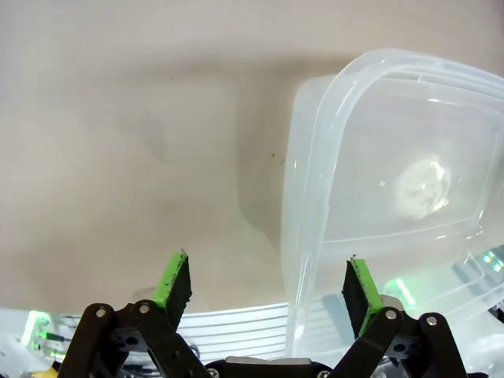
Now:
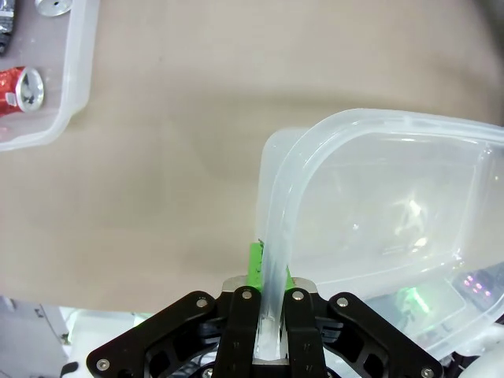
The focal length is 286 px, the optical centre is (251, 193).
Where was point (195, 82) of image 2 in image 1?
out of view
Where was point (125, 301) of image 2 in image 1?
out of view
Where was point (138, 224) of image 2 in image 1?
out of view
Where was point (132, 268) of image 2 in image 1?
out of view
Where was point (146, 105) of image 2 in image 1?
out of view
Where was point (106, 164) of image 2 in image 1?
out of view
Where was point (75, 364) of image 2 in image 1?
out of view
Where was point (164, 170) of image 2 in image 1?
out of view
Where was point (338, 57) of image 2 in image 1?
out of view
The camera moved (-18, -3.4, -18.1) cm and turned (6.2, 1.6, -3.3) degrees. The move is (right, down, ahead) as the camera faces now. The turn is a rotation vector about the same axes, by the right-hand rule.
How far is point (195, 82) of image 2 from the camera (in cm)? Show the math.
Match in image 1: out of view, so can't triangulate
Depth ≈ 28.3 cm
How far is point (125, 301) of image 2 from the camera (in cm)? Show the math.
Match in image 1: out of view, so can't triangulate
Depth ≈ 36.2 cm
